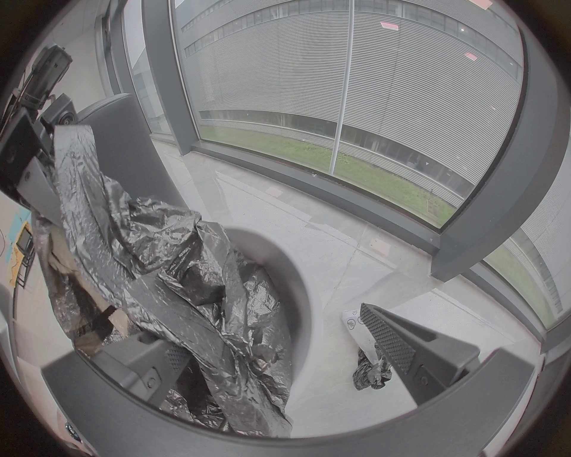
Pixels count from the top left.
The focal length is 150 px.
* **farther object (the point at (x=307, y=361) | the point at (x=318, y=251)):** the point at (x=318, y=251)
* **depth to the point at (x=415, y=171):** 350 mm
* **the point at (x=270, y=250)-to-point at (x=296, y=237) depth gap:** 278 mm
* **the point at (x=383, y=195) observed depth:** 471 mm
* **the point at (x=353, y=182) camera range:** 511 mm
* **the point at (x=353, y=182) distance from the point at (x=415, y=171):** 213 mm
